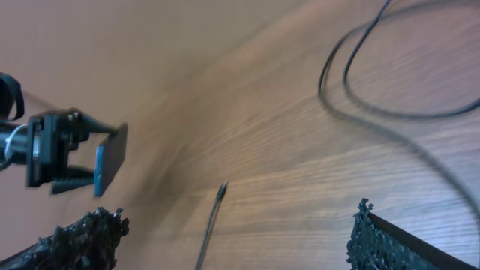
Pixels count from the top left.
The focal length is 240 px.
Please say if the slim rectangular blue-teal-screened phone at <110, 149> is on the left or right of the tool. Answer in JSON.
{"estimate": "left"}

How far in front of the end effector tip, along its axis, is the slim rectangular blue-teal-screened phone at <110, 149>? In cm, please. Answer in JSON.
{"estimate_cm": 23.4}

